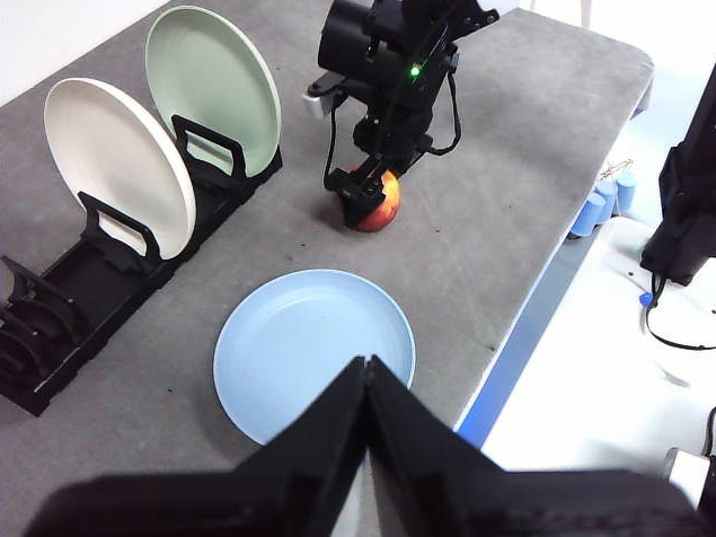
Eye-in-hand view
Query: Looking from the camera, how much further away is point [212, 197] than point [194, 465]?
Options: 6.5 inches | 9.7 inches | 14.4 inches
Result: 6.5 inches
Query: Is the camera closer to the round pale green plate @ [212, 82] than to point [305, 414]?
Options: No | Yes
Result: No
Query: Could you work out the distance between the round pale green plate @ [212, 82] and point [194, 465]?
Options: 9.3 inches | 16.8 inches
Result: 16.8 inches
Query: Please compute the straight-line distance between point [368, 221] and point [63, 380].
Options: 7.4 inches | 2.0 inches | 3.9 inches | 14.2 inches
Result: 14.2 inches
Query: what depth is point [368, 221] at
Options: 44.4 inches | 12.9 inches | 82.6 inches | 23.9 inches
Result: 23.9 inches
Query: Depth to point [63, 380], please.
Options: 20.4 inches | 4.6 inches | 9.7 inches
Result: 20.4 inches
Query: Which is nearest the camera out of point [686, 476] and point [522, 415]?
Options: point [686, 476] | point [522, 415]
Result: point [686, 476]
